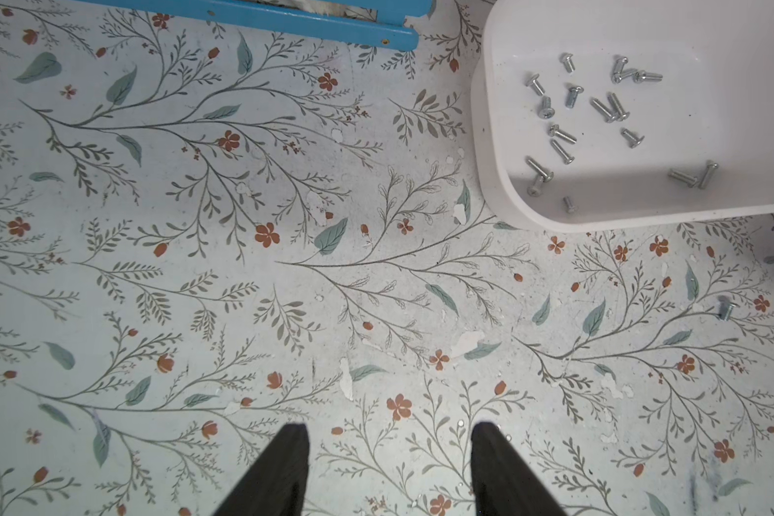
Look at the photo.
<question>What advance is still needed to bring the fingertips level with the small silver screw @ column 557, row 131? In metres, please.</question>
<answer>Roughly 0.230 metres.</answer>
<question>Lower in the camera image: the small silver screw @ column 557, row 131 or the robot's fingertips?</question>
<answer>The robot's fingertips.</answer>
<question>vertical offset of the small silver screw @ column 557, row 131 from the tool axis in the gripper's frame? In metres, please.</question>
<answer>Up 0.048 metres.</answer>
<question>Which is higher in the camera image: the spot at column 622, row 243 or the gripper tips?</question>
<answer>The spot at column 622, row 243.</answer>
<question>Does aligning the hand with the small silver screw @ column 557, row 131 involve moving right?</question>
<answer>Yes</answer>
